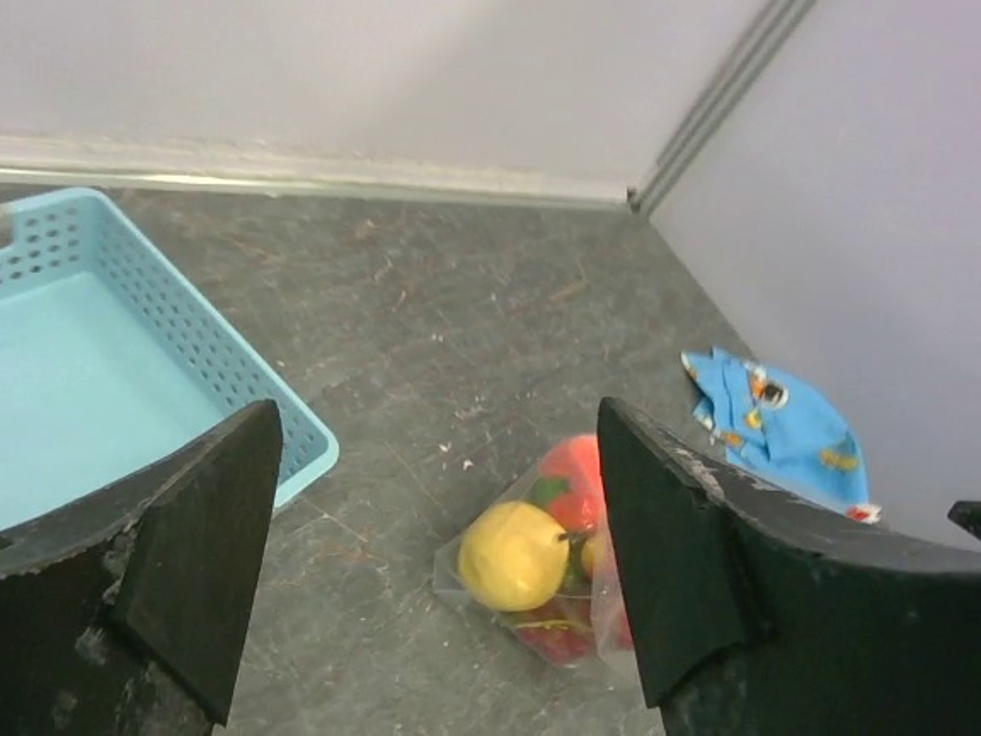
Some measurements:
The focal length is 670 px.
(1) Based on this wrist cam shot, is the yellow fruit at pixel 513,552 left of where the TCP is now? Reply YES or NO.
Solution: NO
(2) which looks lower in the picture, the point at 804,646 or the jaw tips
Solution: the point at 804,646
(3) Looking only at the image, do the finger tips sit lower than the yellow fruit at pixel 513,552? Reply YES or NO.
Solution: NO
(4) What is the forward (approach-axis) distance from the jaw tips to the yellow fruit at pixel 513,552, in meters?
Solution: 0.086 meters
